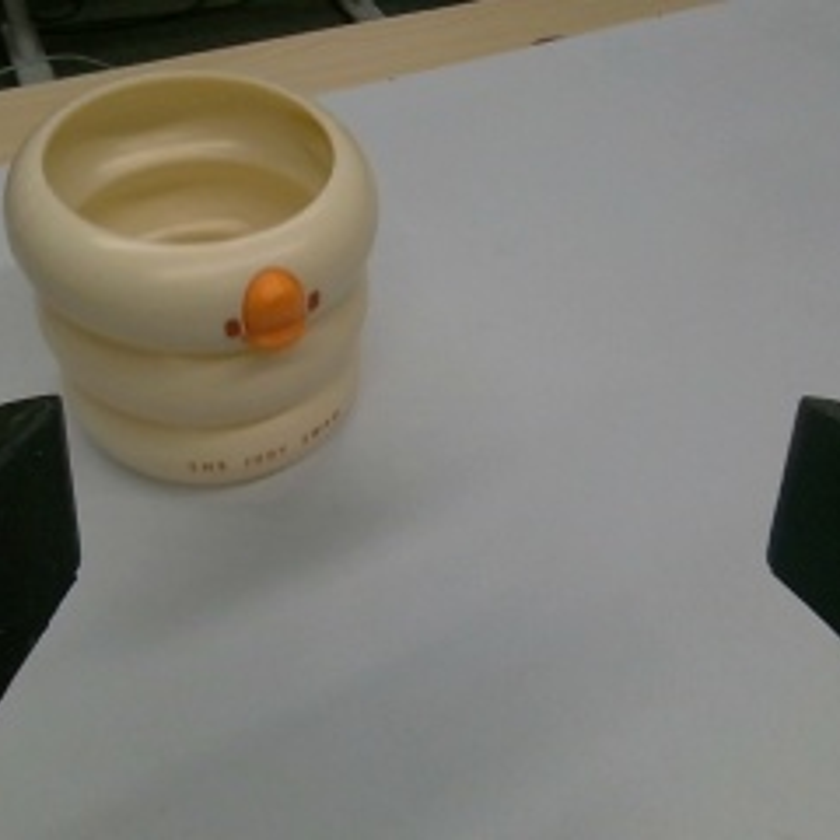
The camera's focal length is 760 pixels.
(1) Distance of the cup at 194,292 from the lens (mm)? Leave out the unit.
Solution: 186
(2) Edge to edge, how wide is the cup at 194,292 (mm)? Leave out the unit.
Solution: 99
